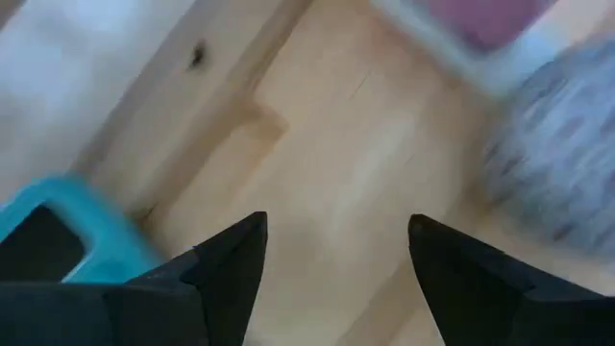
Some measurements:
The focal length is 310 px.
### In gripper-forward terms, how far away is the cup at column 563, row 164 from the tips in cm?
1.2 centimeters

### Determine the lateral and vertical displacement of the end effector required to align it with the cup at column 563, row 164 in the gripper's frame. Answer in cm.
right by 8.4 centimeters / up by 2.1 centimeters

